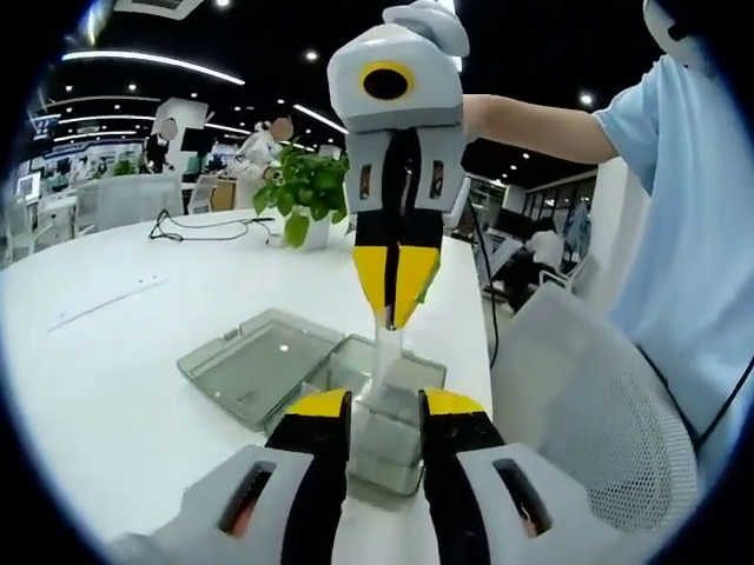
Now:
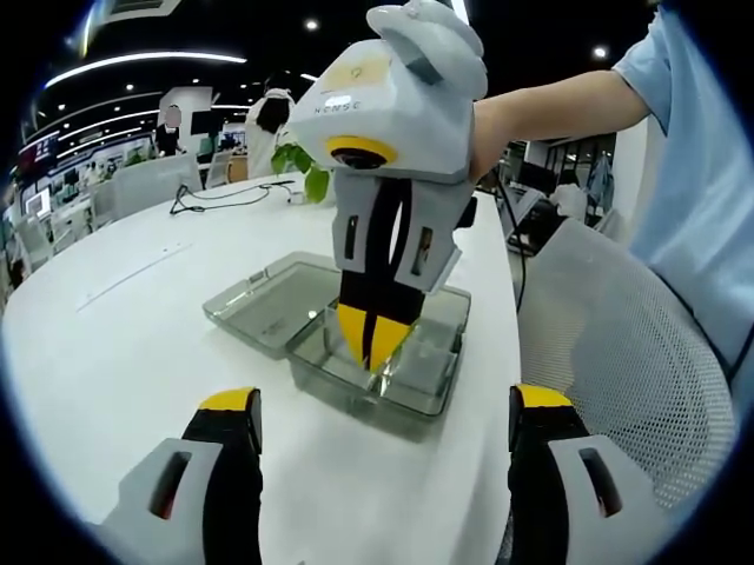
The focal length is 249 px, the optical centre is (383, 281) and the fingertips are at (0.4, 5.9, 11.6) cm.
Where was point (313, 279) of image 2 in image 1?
[289, 342]
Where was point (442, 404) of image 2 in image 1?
[417, 481]
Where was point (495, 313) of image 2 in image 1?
[467, 378]
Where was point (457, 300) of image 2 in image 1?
[429, 372]
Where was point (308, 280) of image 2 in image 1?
[283, 343]
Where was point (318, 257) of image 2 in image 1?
[294, 317]
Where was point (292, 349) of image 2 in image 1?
[268, 425]
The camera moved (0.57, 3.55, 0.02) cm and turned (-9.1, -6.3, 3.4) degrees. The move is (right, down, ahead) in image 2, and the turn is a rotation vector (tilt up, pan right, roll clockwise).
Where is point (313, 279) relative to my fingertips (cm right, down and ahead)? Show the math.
Match in image 1: (289, 342)
Lens distortion: too large to triangulate
Estimated depth ≈ 28.5 cm
Right of the camera ≈ -8.2 cm
Down from the camera ≈ -0.2 cm
From the fingertips = (right, down, depth) - fingertips = (-8.2, -0.2, 28.5) - (0.4, 5.9, 11.6) = (-8.6, -6.1, 16.9) cm
Between the fingers? no
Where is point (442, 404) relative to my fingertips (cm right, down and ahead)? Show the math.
Match in image 1: (417, 481)
Lens distortion: too large to triangulate
Estimated depth ≈ 13.5 cm
Right of the camera ≈ 3.6 cm
Down from the camera ≈ 7.5 cm
From the fingertips = (right, down, depth) - fingertips = (3.6, 7.5, 13.5) - (0.4, 5.9, 11.6) = (3.2, 1.6, 1.9) cm
Between the fingers? no
